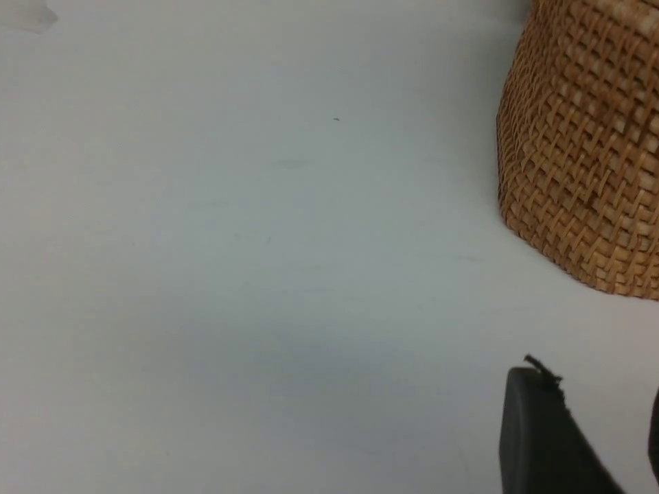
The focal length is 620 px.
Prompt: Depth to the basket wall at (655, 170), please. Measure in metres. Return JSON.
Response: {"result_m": 0.222}

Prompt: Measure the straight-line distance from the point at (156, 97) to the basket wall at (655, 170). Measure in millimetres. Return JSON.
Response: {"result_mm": 259}

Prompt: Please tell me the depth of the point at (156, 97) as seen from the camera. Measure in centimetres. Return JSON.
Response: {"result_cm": 35.5}

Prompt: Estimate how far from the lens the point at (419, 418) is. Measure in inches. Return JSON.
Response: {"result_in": 8.7}

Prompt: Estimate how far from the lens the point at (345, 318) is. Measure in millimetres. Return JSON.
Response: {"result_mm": 251}

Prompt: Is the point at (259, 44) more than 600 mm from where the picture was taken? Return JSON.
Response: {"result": false}

